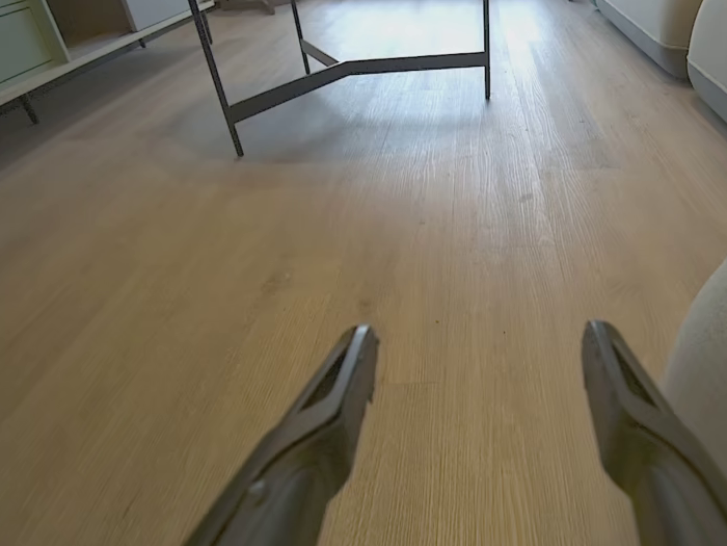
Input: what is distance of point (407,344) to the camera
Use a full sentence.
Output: Point (407,344) sits 2.3 ft from the camera.
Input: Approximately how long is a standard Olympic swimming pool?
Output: Fifty metres
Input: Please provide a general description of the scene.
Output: The view is low over a wood-look floor in an indoor room, with two gripper fingers reaching in from the bottom. Ahead stand the thin dark legs and crossbars of a piece of furniture, with a low cabinet at the upper left. Pale, rounded furniture is partly visible along the right side.
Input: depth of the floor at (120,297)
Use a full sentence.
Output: Along the camera's viewing axis, the floor at (120,297) is 3.0 ft out.
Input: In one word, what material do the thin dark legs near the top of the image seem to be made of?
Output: Metal
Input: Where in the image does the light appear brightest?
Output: The light appears brightest towards the top of the image, where it reflects off the surface below.
